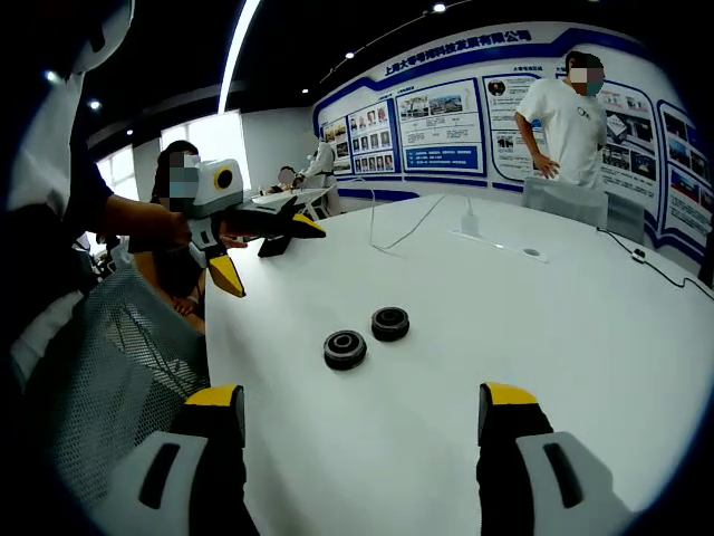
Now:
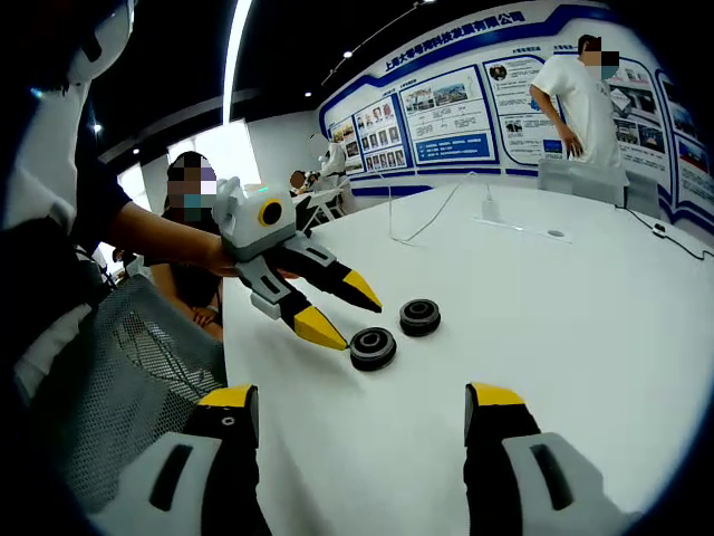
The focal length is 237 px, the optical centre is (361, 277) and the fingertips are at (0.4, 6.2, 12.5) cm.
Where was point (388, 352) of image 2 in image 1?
[359, 354]
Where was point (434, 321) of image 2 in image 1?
[403, 328]
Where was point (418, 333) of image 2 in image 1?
[388, 338]
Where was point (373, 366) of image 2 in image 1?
[344, 366]
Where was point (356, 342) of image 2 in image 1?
[330, 342]
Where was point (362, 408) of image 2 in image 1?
[335, 406]
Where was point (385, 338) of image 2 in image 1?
[356, 341]
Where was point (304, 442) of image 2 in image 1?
[279, 435]
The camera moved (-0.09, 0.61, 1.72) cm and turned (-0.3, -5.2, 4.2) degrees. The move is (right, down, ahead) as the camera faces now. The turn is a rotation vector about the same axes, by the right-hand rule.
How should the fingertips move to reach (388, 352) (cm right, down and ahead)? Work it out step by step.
Match in image 1: (359, 354)
Lens distortion: small
Without the rotation = (359, 354) rotated by (0.3, 5.2, -4.2) degrees = (386, 352)
Disparity in x = 386 - 388 = -2 px, too small to triangulate
Depth ≈ 19.7 cm
Right of the camera ≈ 2.4 cm
Down from the camera ≈ 6.5 cm
From the fingertips = (right, down, depth) - fingertips = (2.4, 6.5, 19.7) - (0.4, 6.2, 12.5) = (2.0, 0.3, 7.2) cm
Would closing now pinch that exact spot? no
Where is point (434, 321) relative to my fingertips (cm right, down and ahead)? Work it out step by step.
Match in image 1: (403, 328)
Lens distortion: small
Without the rotation = (403, 328) rotated by (0.3, 5.2, -4.2) degrees = (429, 324)
Disparity in x = 429 - 434 = -5 px, too small to triangulate
Depth ≈ 22.2 cm
Right of the camera ≈ 7.1 cm
Down from the camera ≈ 4.3 cm
From the fingertips = (right, down, depth) - fingertips = (7.1, 4.3, 22.2) - (0.4, 6.2, 12.5) = (6.7, -1.9, 9.7) cm
Would closing now pinch that exact spot? no
